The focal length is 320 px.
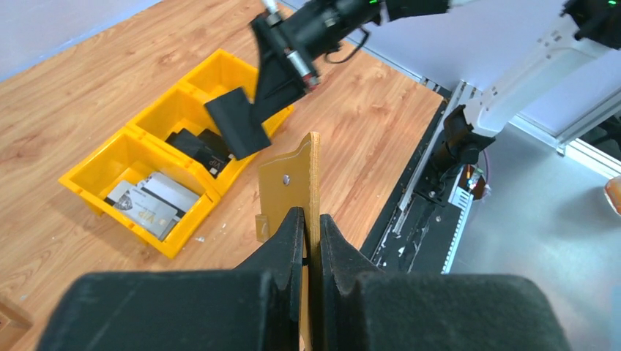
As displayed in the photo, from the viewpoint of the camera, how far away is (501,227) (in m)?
0.636

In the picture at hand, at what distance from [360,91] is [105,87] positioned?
0.534 metres

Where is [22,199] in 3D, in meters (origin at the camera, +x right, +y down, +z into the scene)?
(-0.448, 0.031, 0.476)

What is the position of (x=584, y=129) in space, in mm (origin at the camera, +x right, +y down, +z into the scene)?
(649, -120, 756)

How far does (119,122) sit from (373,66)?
1.927 ft

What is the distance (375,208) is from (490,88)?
28.2 cm

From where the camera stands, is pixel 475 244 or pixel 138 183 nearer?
pixel 138 183

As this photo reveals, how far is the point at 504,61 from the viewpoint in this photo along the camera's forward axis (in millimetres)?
767

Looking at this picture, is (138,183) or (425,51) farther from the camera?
(425,51)

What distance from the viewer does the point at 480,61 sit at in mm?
795

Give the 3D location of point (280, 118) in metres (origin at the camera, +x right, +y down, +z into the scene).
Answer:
(-0.069, -0.115, 0.608)

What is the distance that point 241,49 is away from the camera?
737 mm

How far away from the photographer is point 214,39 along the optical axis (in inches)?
28.87

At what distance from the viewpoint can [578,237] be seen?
66.4 centimetres

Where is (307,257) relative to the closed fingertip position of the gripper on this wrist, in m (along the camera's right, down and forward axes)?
(-0.002, 0.011, -0.031)

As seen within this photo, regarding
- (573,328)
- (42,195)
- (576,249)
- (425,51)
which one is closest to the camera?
(42,195)

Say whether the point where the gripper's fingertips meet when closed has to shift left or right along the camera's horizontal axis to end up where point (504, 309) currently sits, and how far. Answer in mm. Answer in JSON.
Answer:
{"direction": "right", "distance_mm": 20}

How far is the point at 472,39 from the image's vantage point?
30.24 inches

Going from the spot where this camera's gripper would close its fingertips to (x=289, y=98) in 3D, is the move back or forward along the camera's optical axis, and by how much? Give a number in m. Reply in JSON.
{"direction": "forward", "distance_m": 0.244}

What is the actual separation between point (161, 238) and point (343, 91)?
49.3 centimetres

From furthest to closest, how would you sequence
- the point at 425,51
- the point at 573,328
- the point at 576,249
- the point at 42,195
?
the point at 425,51 → the point at 576,249 → the point at 573,328 → the point at 42,195

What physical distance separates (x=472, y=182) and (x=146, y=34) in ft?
2.588

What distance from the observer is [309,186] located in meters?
0.128

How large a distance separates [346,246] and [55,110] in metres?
0.677

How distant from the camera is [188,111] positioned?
0.578 m

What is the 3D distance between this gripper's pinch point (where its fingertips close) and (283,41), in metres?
0.265

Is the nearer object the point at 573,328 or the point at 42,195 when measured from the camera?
the point at 42,195
